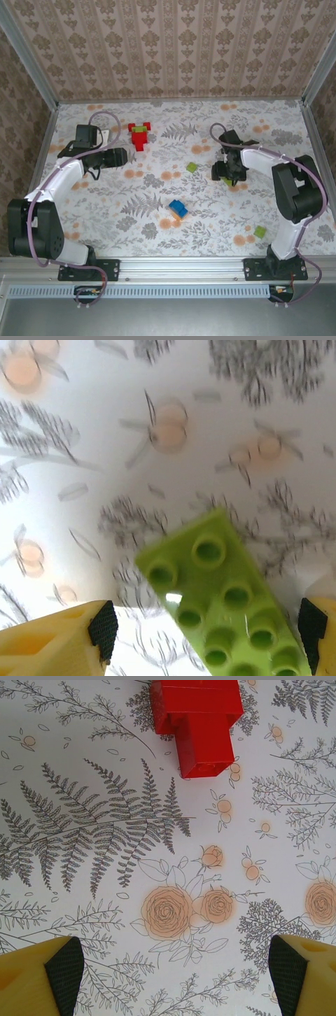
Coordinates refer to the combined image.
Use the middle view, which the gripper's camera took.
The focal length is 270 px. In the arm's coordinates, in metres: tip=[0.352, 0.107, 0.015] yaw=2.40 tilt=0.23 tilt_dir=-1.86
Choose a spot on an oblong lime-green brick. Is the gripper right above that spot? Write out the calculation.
Oblong lime-green brick: pixel (220, 606)
Going straight down, the gripper lands at: (208, 611)
Gap right in the picture ≈ 0.005 m
Gap up in the picture ≈ 0.007 m
Picture right, in the arm's axes = (cos(yaw), sin(yaw)) = (cos(2.40), sin(2.40)) = (-0.737, 0.675)
Picture up, in the arm's axes = (-sin(yaw), cos(yaw)) = (-0.675, -0.737)
Move = gap right * picture right + gap up * picture up = 0.005 * (-0.737, 0.675) + 0.007 * (-0.675, -0.737) = (-0.008, -0.002) m
New position = tip + move = (0.352, 0.107) + (-0.008, -0.002) = (0.344, 0.105) m
Distance to move = sqrt((-0.008)^2 + (-0.002)^2) = 0.008 m
Lined up (within 0.02 m)? 0.008 < 0.02, so yes
